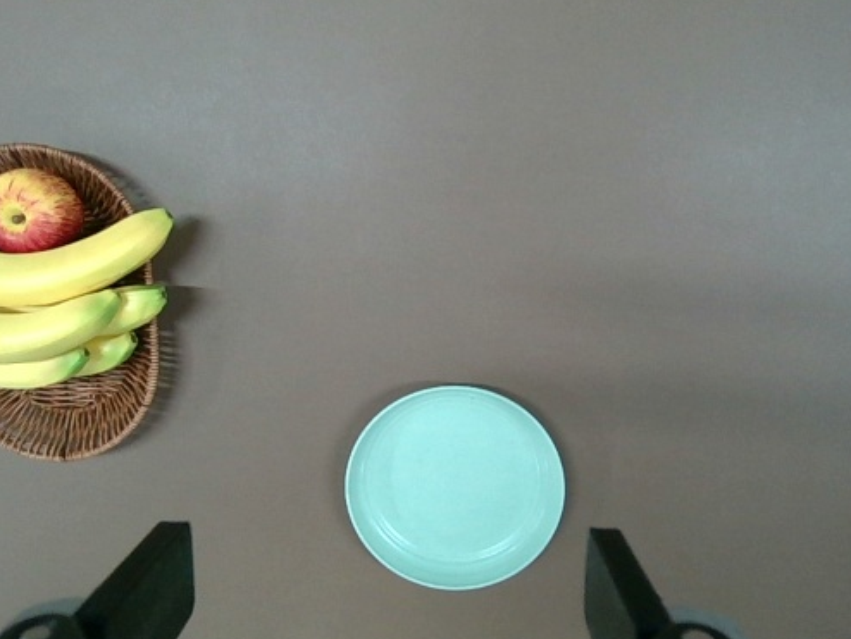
Operator: Tell me the width of the mint-green plate in the real world.
Robot: 20.0 cm
Operator: What's the depth to the brown wicker basket?
Robot: 61.9 cm
Operator: How far is the mint-green plate from where the picture was taken?
Robot: 62.4 cm
